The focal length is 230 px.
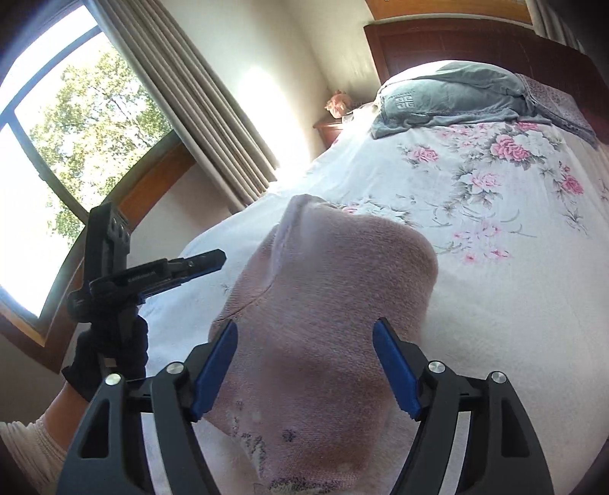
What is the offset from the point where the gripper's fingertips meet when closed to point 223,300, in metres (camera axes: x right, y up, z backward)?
(-0.149, -0.040, -0.277)

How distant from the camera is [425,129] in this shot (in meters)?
0.69

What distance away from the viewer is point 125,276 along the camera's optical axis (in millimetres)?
153

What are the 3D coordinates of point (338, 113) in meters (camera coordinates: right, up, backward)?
(0.236, 1.009, -1.380)

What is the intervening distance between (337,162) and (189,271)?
71.2 centimetres

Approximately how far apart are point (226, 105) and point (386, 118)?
73.1cm

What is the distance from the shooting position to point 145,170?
0.89 metres

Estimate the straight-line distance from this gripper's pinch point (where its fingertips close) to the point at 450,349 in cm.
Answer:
14.9

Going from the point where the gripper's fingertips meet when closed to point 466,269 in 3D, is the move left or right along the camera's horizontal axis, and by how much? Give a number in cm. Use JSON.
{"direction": "right", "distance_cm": 27.3}

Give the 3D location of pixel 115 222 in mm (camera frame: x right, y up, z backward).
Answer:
(-202, 39, -187)

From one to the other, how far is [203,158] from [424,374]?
1.11 m

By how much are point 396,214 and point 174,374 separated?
1.647 ft

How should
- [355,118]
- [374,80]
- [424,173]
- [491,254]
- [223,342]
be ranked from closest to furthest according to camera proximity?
[223,342], [491,254], [424,173], [355,118], [374,80]

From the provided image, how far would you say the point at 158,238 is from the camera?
1.00 meters

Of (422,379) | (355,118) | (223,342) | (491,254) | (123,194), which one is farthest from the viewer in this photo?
(355,118)

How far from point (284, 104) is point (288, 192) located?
999 mm

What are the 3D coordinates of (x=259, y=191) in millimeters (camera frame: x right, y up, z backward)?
(-244, 367, -1224)

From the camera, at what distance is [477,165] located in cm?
50.9

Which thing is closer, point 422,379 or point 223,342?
point 422,379

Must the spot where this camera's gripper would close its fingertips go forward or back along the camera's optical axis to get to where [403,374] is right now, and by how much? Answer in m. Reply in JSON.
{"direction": "back", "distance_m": 0.056}

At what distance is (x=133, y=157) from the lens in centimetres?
84.2

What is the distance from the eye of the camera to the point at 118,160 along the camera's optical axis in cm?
78.4

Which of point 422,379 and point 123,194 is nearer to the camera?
point 422,379

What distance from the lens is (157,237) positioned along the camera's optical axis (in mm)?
989

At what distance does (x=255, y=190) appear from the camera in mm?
1182

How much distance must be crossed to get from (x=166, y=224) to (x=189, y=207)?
15.1 cm

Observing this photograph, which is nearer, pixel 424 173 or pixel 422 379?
pixel 422 379
